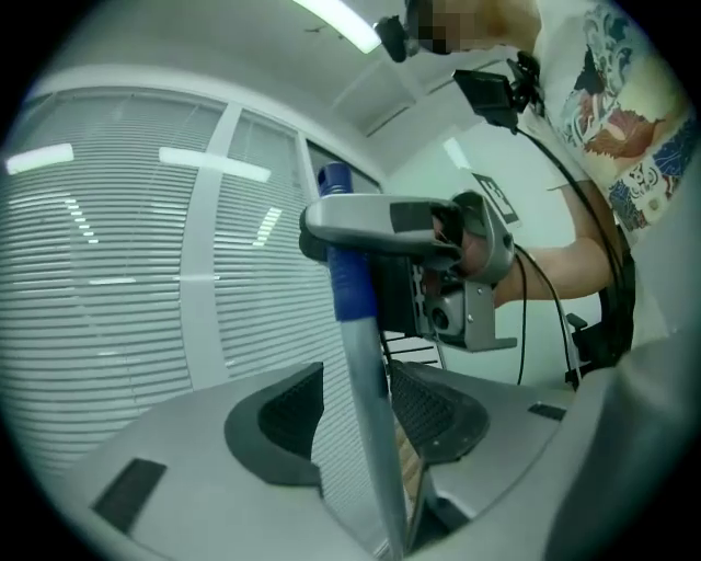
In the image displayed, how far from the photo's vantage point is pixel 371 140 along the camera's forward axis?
7.231ft

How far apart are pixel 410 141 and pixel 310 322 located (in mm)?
2564

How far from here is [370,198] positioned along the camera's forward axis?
0.296ft

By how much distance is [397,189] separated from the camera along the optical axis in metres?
1.501

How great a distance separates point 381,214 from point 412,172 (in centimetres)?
169.3

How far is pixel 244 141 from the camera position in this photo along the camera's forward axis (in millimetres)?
577

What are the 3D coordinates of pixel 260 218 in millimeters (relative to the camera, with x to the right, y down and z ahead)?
(-355, -226, 544)

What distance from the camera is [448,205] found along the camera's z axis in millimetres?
101

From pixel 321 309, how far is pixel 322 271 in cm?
16.2

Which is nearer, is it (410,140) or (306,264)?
(306,264)

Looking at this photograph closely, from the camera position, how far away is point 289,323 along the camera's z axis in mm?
501

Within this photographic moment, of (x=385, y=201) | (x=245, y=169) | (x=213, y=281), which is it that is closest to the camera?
(x=385, y=201)

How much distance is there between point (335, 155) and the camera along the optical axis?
1.165 m

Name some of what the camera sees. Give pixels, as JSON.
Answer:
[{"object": "grey shaft", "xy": [368, 439]}]

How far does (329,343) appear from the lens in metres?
0.576

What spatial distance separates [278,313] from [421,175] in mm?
1585

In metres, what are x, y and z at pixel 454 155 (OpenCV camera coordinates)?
(0.831, -1.055, 1.080)

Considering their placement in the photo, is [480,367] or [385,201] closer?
[385,201]
